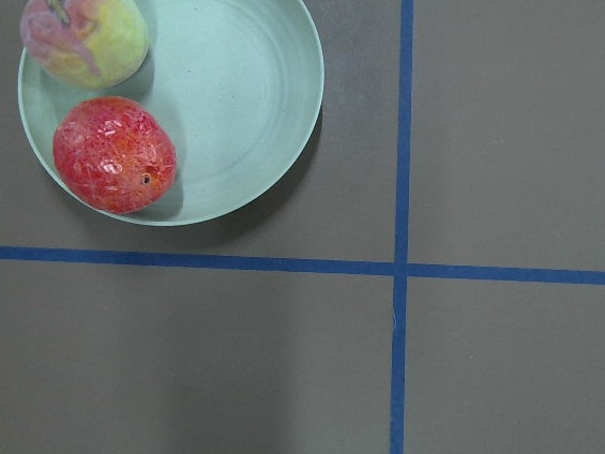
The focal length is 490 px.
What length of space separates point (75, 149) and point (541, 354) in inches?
14.21

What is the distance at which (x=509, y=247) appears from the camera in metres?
0.380

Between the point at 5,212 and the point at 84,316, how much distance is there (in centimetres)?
10.3

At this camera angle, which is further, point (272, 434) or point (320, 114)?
point (320, 114)

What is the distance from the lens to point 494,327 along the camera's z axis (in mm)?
373

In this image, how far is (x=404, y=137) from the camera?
39.3 cm

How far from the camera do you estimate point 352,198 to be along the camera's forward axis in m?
0.388

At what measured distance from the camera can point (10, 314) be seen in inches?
15.07

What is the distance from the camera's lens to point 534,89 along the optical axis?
396 mm

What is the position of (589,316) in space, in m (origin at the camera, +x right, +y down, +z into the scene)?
(0.221, 0.069, 0.373)

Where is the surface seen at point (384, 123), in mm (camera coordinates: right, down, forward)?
(66, -83, 395)

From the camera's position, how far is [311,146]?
393 millimetres

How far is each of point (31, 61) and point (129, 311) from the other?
203mm

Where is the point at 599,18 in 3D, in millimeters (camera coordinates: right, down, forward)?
(246, -173, 402)

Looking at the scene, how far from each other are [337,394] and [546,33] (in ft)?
1.103

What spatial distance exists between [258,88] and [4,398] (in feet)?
1.002

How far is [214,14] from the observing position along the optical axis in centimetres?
40.4

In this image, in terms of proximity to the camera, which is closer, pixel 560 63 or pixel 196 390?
pixel 196 390

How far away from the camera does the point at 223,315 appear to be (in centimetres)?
37.9

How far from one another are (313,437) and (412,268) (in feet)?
0.484
